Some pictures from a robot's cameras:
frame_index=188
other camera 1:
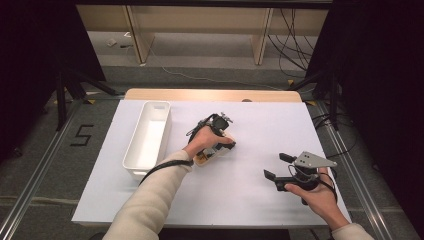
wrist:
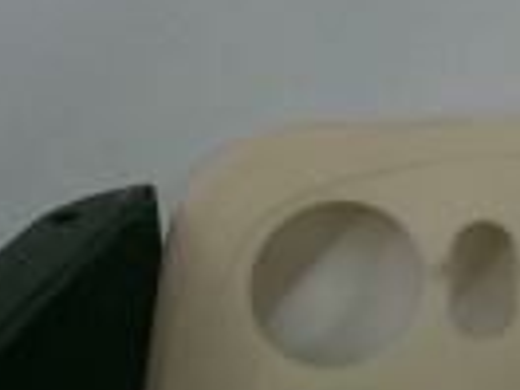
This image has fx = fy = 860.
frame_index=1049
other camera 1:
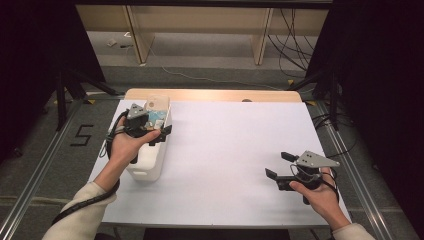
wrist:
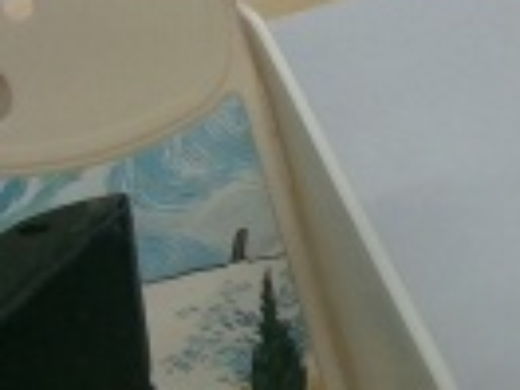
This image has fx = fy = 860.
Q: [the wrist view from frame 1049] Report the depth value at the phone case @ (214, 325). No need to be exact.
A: 21 cm
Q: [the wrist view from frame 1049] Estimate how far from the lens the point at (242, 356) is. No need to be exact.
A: 21 cm
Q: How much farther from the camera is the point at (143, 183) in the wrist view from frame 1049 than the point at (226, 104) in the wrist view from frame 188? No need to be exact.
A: 9 cm
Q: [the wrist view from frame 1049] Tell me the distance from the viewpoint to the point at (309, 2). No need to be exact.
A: 42 cm
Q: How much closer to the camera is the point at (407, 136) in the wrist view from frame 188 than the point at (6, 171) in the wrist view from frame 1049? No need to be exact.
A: 12 cm
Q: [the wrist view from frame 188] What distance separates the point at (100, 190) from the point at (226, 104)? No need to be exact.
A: 2 cm
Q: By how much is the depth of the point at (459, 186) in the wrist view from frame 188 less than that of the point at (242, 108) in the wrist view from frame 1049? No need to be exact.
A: 12 cm
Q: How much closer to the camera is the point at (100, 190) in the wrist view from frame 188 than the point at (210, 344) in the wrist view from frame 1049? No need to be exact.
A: 9 cm
